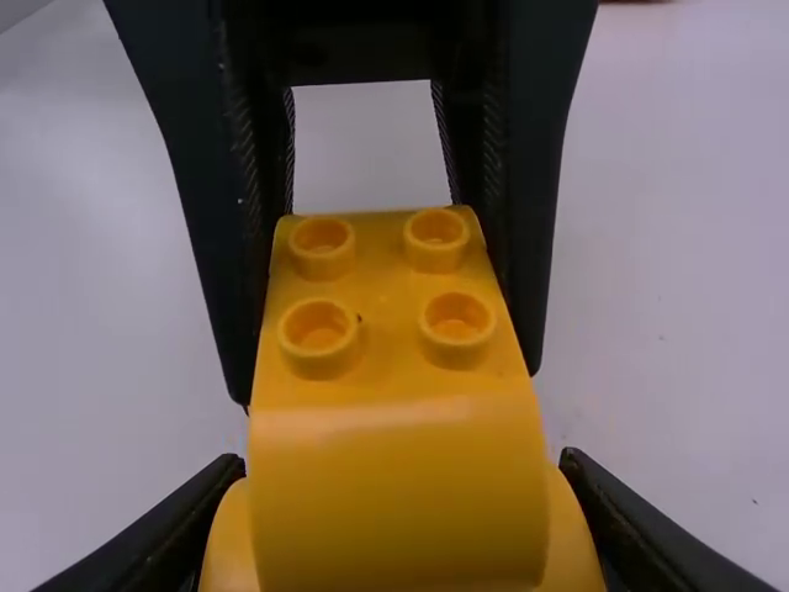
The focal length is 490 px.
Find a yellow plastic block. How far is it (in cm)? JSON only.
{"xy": [396, 463], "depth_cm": 5.4}
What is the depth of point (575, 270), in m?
0.15
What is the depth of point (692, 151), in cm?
20.4
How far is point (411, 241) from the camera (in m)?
0.07
